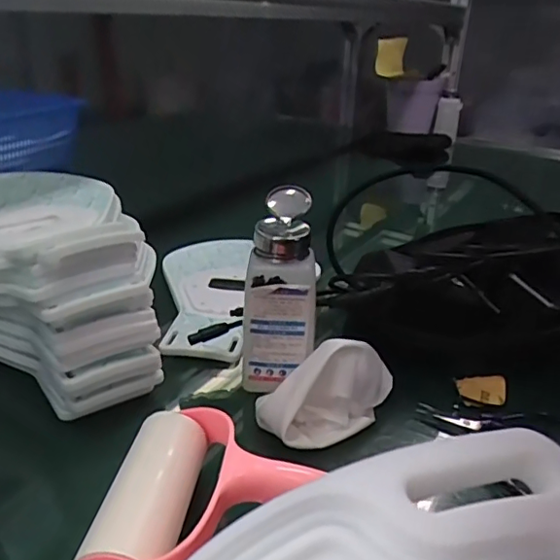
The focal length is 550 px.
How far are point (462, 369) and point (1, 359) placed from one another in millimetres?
365

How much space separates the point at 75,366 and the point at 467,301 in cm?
30.6

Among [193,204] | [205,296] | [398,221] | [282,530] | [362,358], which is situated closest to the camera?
[282,530]

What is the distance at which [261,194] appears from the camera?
63.66 inches

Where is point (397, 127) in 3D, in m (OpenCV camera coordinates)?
(0.255, -0.331, 1.207)

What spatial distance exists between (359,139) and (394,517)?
122.1 cm

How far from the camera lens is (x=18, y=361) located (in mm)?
429

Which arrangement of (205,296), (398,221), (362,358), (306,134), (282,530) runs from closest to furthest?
1. (282,530)
2. (362,358)
3. (205,296)
4. (306,134)
5. (398,221)

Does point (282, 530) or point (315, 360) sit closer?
point (282, 530)

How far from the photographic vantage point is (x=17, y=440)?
18.34 inches

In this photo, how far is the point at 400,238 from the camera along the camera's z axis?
1518 mm

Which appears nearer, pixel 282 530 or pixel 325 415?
pixel 282 530

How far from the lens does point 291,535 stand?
0.249 feet

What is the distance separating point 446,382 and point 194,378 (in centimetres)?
20.6

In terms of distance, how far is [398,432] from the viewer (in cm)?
39.2

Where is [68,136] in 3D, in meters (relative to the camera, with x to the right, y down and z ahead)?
(-0.358, -0.243, 0.938)

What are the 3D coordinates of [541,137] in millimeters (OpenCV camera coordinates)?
(1120, -611, 2378)

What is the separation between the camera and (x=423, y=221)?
56.84 inches

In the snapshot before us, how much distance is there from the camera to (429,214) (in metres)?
1.426

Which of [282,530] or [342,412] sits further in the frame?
[342,412]

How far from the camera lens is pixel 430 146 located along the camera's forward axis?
3.784ft

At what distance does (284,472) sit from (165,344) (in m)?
0.213

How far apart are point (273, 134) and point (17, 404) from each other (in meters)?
1.041
